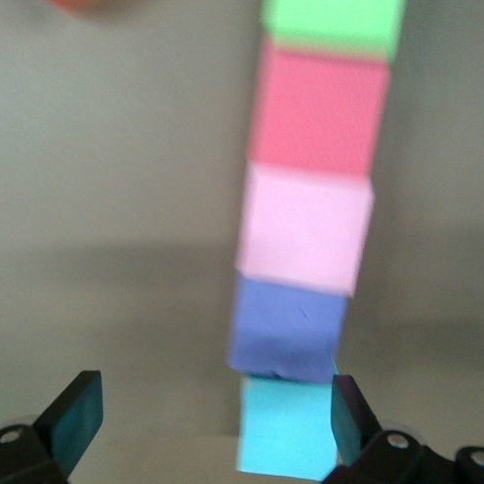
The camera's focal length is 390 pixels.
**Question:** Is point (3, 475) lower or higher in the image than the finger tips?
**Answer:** lower

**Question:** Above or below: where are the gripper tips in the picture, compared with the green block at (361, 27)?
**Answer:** below

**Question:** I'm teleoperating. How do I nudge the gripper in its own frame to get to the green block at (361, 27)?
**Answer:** 2.4 inches right, 6.0 inches up, 0.5 inches forward

